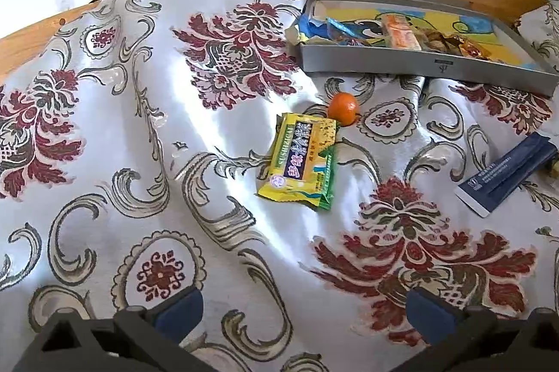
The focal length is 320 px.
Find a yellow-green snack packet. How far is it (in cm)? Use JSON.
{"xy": [300, 162], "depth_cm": 27.0}
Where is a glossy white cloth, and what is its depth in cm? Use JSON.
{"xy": [139, 154], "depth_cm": 25.4}
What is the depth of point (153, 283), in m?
0.187
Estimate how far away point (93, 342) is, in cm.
6.4
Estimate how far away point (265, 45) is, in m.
0.337
